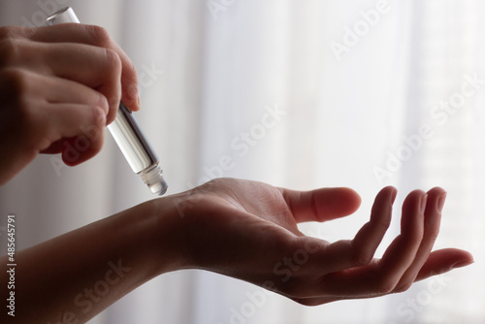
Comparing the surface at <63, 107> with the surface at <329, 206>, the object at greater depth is the surface at <329, 206>.
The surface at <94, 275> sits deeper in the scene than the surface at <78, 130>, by 3.7in.
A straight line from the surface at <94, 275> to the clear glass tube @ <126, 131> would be 3.2in long.
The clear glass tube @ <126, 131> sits 17.8in from the camera.
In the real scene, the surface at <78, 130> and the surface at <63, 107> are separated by 0.5in, point to point.
